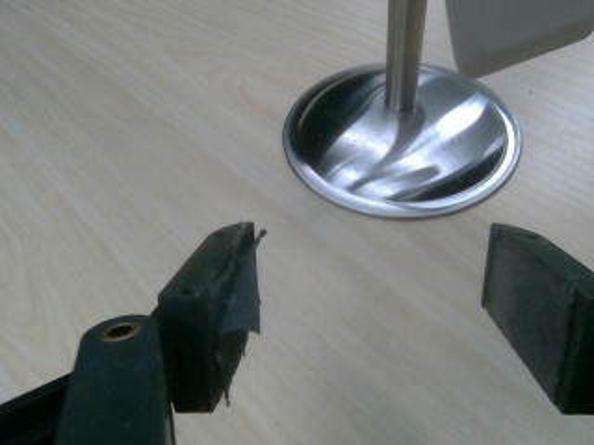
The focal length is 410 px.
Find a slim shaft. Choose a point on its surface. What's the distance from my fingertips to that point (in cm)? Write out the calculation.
Where the fingertips would meet: pixel (365, 245), depth ≈ 11.2 cm
Slim shaft: pixel (398, 86), depth ≈ 23.0 cm
Forward = object depth − fingertip depth = 23.0 − 11.2 = 11.8 cm
Right of the fingertips ≈ 2.8 cm
Down from the fingertips ≈ -8.4 cm
Distance = √(forward² + right² + down²) = √(11.8² + 2.8² + (-8.4)²) = 14.8 cm
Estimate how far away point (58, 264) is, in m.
0.210
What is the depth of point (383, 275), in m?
0.198
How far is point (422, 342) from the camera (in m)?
0.177
